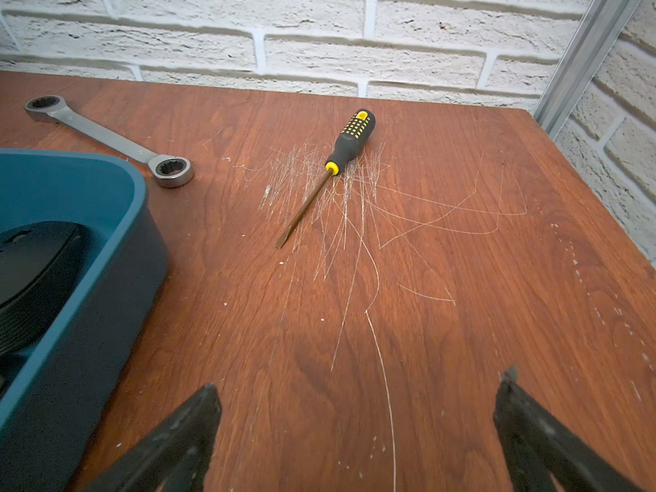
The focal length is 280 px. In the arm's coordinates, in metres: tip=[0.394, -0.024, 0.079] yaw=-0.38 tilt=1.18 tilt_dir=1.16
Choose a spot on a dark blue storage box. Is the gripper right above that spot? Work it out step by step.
Dark blue storage box: at (107, 255)
Going straight down, the gripper lands at: (355, 435)
Gap right in the picture: about -0.110 m
Gap up in the picture: about 0.047 m
Picture right, in the arm's axes = (cos(yaw), sin(yaw)) = (cos(-0.38), sin(-0.38)) = (0.929, -0.371)
Picture up, in the arm's axes = (-sin(yaw), cos(yaw)) = (0.371, 0.929)
Move = gap right * picture right + gap up * picture up = -0.110 * (0.929, -0.371) + 0.047 * (0.371, 0.929) = (-0.085, 0.084) m
Goal = tip + move = (0.394, -0.024) + (-0.085, 0.084) = (0.309, 0.060) m
Length of the move = sqrt((-0.085)^2 + 0.084^2) = 0.120 m
Lined up (within 0.02 m)? 0.120 >= 0.02, so no
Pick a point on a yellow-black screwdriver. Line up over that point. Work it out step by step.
Yellow-black screwdriver: at (349, 136)
Going straight down, the gripper lands at: (355, 435)
Gap right in the picture: about -0.014 m
Gap up in the picture: about 0.237 m
Picture right, in the arm's axes = (cos(yaw), sin(yaw)) = (cos(-0.38), sin(-0.38)) = (0.929, -0.371)
Picture up, in the arm's axes = (-sin(yaw), cos(yaw)) = (0.371, 0.929)
Move = gap right * picture right + gap up * picture up = -0.014 * (0.929, -0.371) + 0.237 * (0.371, 0.929) = (0.075, 0.225) m
Goal = tip + move = (0.394, -0.024) + (0.075, 0.225) = (0.469, 0.201) m
Length of the move = sqrt(0.075^2 + 0.225^2) = 0.237 m
Lined up already (within 0.02 m)? 0.237 >= 0.02, so no
